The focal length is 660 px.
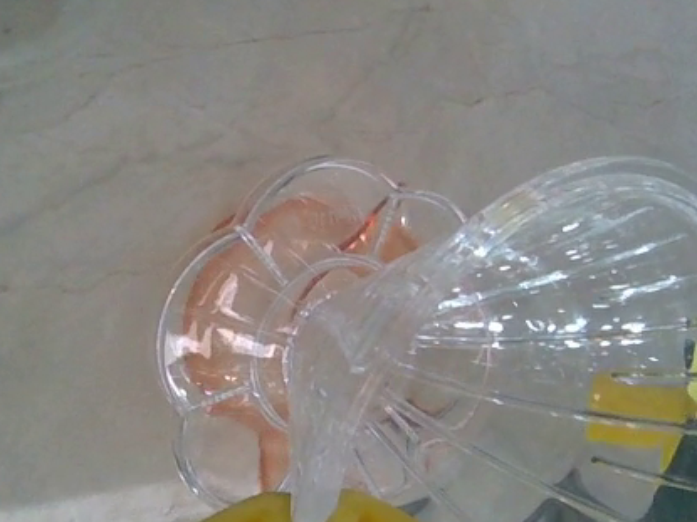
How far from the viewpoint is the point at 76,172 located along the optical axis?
254 mm

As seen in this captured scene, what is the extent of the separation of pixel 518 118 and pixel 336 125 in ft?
0.368

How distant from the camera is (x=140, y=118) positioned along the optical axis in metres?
0.266

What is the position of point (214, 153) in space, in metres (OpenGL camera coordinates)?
(-0.058, 0.046, -0.283)

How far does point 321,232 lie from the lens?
0.999ft

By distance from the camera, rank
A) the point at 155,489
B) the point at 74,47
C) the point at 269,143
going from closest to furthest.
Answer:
the point at 74,47 → the point at 155,489 → the point at 269,143

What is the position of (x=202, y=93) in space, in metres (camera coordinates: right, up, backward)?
(-0.062, 0.071, -0.279)

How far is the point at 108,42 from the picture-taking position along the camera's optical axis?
259 mm

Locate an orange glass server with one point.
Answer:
(264,318)

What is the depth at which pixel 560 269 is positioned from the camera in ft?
0.521

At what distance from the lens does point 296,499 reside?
85 millimetres

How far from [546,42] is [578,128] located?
52 mm

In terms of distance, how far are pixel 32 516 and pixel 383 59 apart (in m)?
0.255

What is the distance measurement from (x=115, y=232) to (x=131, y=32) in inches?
3.20

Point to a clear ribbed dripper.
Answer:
(546, 365)

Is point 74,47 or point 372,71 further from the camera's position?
point 372,71

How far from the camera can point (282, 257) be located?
0.294m

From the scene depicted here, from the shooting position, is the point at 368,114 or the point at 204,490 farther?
the point at 368,114

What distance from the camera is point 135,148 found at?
0.266m
